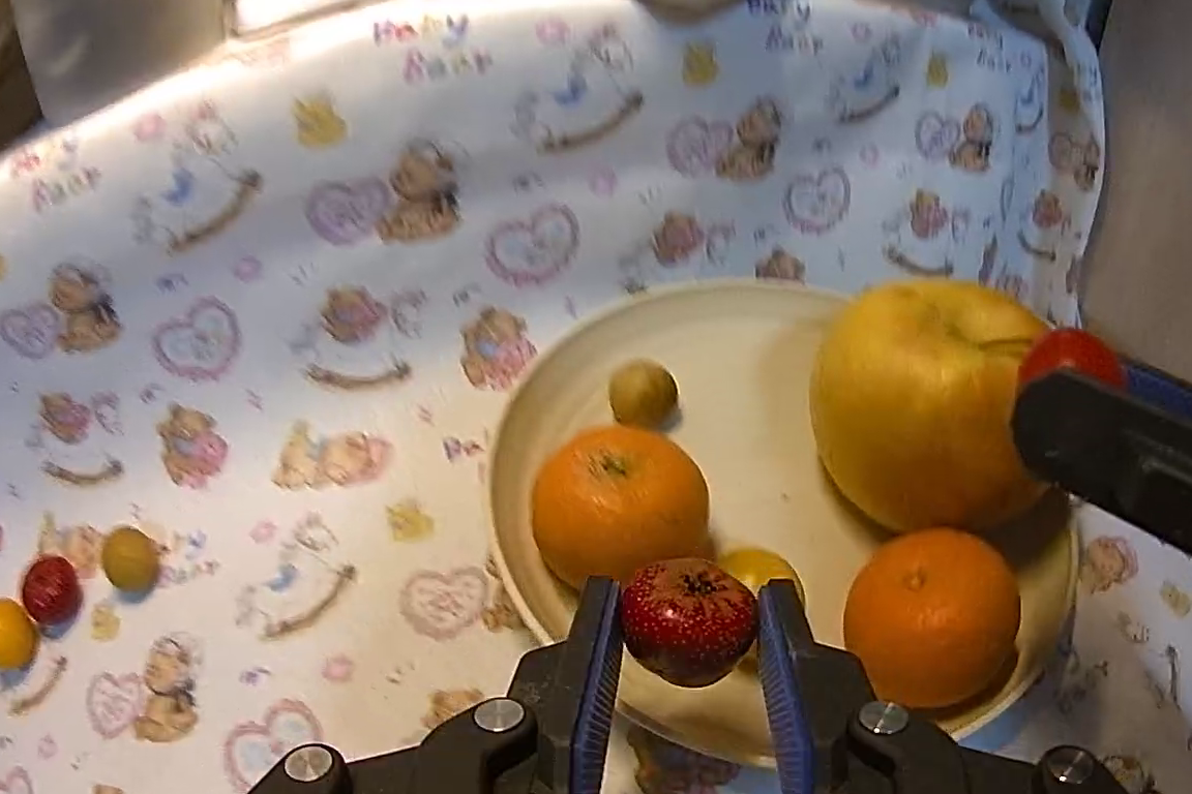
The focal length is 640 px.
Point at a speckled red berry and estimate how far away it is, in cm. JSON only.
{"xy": [688, 621], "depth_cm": 10.8}
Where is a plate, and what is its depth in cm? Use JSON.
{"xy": [769, 332], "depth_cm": 26.3}
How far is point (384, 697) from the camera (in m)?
0.157
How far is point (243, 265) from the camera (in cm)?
17.0
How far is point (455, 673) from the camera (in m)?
0.166
